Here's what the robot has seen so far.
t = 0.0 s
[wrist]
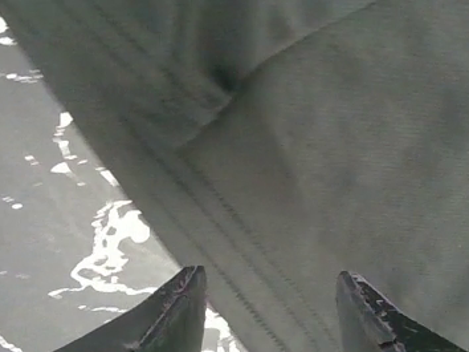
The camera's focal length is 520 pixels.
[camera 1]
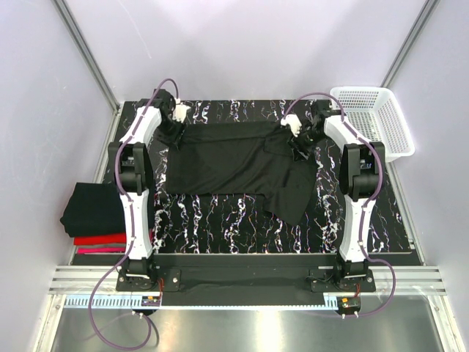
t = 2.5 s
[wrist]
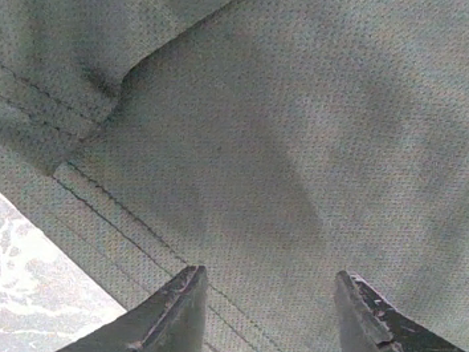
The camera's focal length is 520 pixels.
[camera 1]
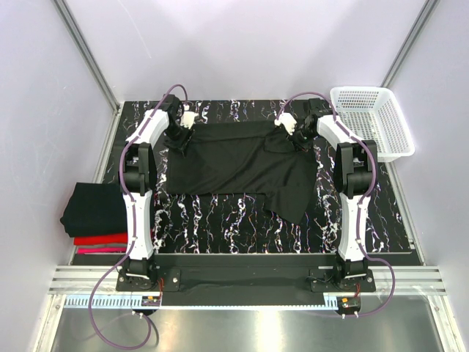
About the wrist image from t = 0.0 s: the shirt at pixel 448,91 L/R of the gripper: Right
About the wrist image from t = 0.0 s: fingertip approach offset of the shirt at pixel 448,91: 4.9cm
